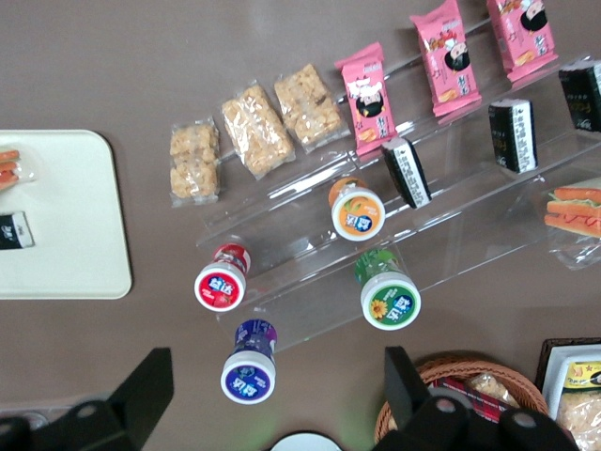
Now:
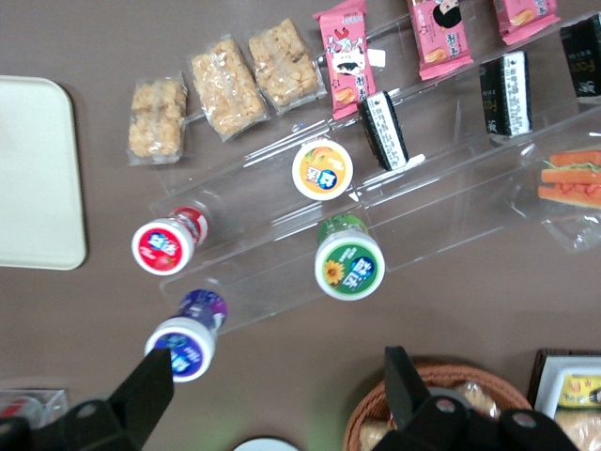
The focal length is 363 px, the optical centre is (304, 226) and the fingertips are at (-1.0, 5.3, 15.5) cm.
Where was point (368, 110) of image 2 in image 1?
[395, 158]
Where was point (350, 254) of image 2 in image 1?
[392, 294]
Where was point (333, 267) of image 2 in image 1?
[378, 305]
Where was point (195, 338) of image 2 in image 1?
[261, 368]
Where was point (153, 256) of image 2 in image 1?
[213, 296]
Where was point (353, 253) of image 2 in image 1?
[395, 293]
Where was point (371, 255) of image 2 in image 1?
[409, 293]
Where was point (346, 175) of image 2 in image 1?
[380, 218]
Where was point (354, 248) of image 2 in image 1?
[395, 289]
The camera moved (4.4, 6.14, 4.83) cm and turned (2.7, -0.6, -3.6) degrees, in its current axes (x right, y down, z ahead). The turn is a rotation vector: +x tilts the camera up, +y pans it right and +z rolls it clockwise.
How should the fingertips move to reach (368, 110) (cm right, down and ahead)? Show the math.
Match in image 1: (395, 158)
Lens distortion: small
With the camera's turn undone = (395, 158) rotated by (-2.7, 0.6, 3.6) degrees = (402, 181)
Shift in y = 181 - 110 = 71 px
Pixels from centre = 181 - 226 = -45 px
Depth = (focal length * move down - pixels from centre * move ahead) / shift = (363 * 6.14 - (-45) * 4.83) / 71 = (2228.82 - (-217.35)) / 71 = 2446.17 / 71 = 34.5 cm
Right of the camera = (x - centre x) * depth / focal length = (368 - 304) * 34.5 / 363 = 6.1 cm
Down from the camera = (y - centre y) * depth / focal length = (110 - 226) * 34.5 / 363 = -11.0 cm
From the fingertips = (right, down, depth) - fingertips = (6.1, -11.0, 34.5) - (-1.0, 5.3, 15.5) = (7.1, -16.3, 19.0) cm
Is that point where the fingertips would close? no
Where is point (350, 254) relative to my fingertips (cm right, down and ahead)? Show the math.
Match in image 1: (392, 294)
Lens distortion: small
With the camera's turn undone = (392, 294) rotated by (-2.7, 0.6, 3.6) degrees = (392, 318)
Shift in y = 318 - 254 = 64 px
Pixels from centre = 318 - 226 = 92 px
Depth = (focal length * move down - pixels from centre * move ahead) / shift = (363 * 6.14 - 92 * 4.83) / 64 = (2228.82 - 444.36) / 64 = 1784.46 / 64 = 27.9 cm
Right of the camera = (x - centre x) * depth / focal length = (350 - 304) * 27.9 / 363 = 3.5 cm
Down from the camera = (y - centre y) * depth / focal length = (254 - 226) * 27.9 / 363 = 2.2 cm
From the fingertips = (right, down, depth) - fingertips = (3.5, 2.2, 27.9) - (-1.0, 5.3, 15.5) = (4.5, -3.1, 12.4) cm
Is that point where the fingertips would close? no
